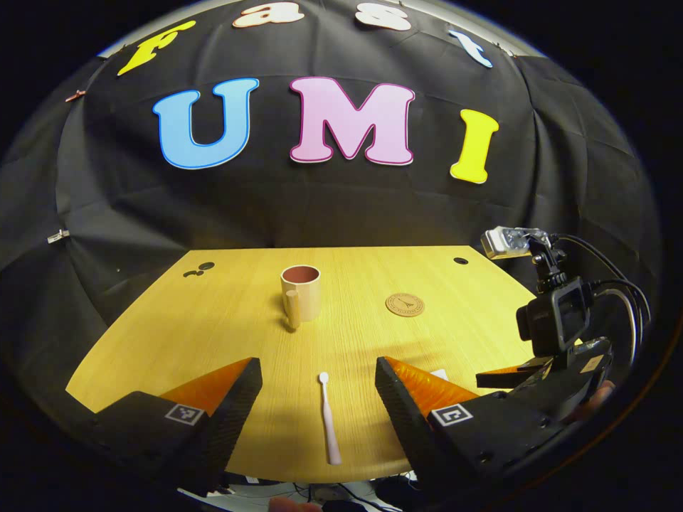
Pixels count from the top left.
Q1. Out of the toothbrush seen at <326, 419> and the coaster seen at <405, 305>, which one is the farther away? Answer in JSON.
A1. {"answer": "coaster"}

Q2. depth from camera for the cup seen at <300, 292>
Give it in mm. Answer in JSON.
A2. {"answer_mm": 389}

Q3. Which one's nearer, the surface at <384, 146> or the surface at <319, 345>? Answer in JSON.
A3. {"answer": "surface at <319, 345>"}

